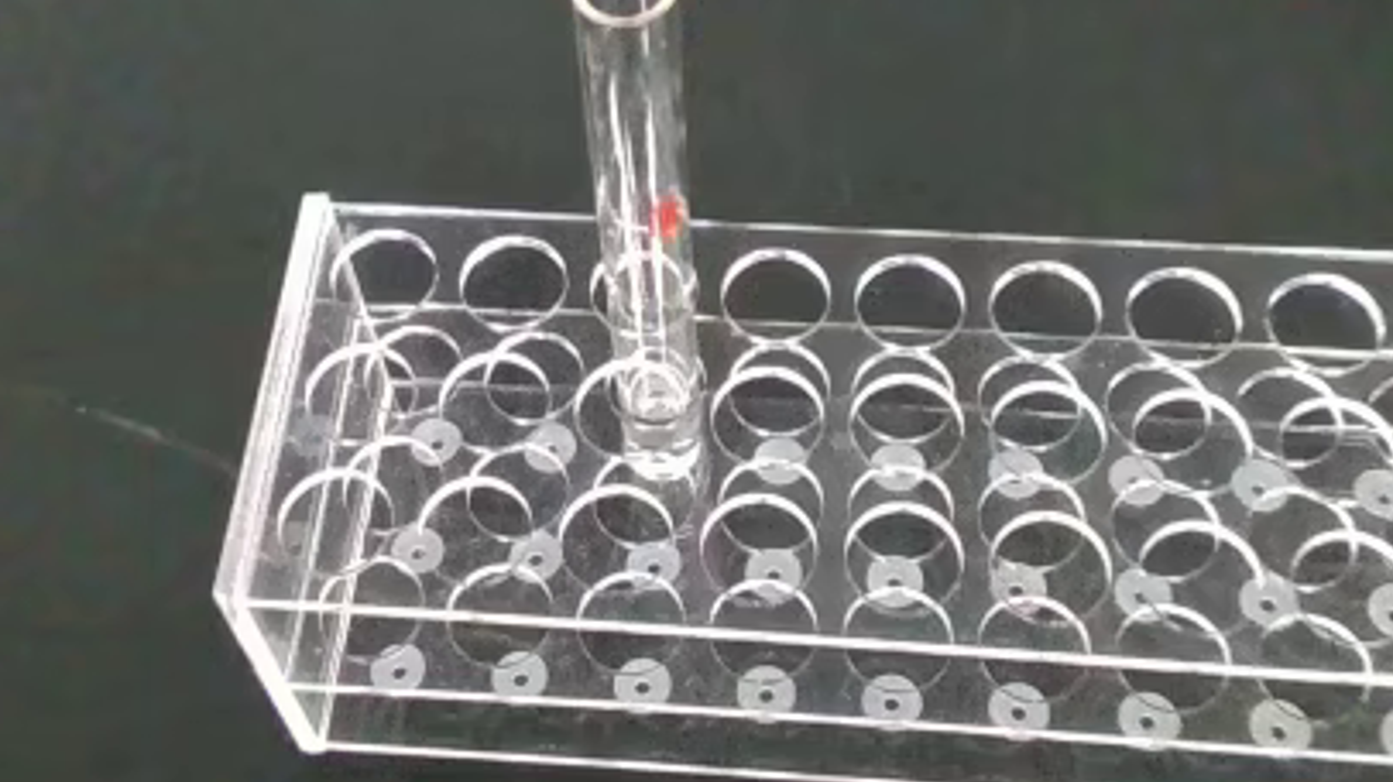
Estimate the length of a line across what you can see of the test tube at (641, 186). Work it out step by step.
True size ≈ 1.5 cm
Opposite edges: (595, 189), (684, 184)
Apparent size = sqrt((684 - 595)^2 + (189 - 184)^2) = 89 px
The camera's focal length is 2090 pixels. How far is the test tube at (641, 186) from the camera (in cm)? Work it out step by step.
Distance from the camera = focal length * true size / apparent size = 2090 * 1.5 / 89 = 35.2 cm
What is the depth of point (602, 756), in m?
0.400
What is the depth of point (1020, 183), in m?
0.472
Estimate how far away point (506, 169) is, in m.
0.482
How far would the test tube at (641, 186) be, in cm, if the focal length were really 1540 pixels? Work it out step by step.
Distance from the camera = focal length * true size / apparent size = 1540 * 1.5 / 89 = 26.0 cm
